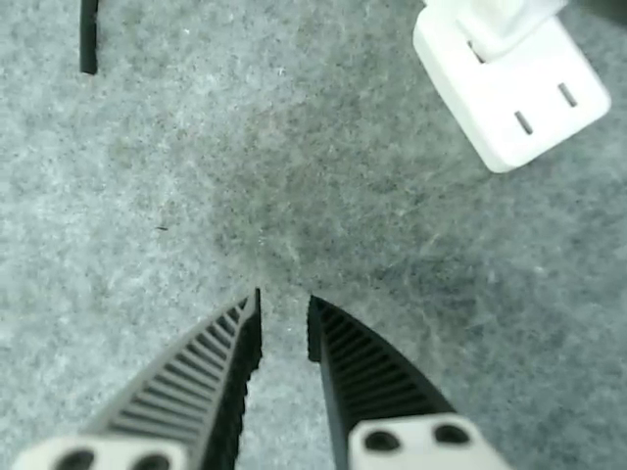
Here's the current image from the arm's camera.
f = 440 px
| farther from camera (point (281,225) vs point (134,446)) | point (281,225) |
| point (556,366)–point (577,417) distance (millimetres) | 15 |
| point (63,221) observed depth (millimetres) | 142 |
